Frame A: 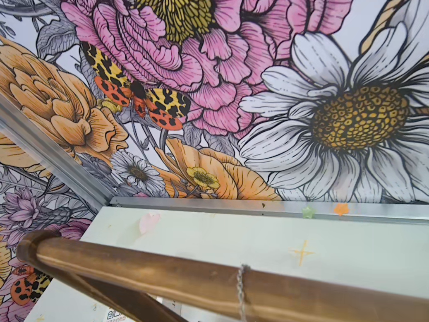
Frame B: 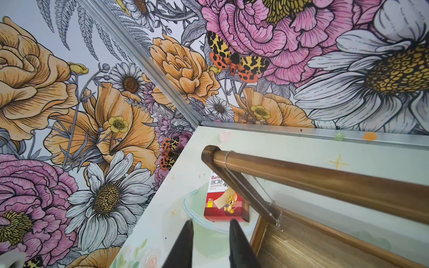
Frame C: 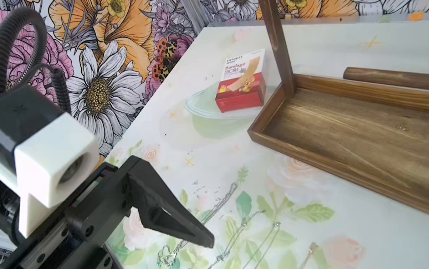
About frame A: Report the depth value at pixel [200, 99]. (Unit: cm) 37.4 centimetres
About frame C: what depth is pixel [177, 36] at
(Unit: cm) 89.6 centimetres
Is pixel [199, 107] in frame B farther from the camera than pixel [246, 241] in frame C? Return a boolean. true
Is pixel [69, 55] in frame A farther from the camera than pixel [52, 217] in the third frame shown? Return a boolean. true
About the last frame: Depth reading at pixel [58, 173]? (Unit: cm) 9.2 centimetres
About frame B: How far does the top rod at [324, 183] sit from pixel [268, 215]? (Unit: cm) 22.8 centimetres
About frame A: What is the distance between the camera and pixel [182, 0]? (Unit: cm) 29.2 centimetres
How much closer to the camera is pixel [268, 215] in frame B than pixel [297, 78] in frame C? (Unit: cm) 25.3 centimetres
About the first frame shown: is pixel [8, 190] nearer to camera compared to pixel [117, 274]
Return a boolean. false
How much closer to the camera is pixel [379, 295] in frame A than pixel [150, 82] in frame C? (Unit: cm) 79.2 centimetres
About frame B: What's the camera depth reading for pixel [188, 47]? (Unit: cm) 40.4 centimetres
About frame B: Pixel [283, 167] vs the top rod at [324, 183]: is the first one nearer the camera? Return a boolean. false
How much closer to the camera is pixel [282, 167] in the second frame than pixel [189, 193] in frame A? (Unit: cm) 46.3 centimetres
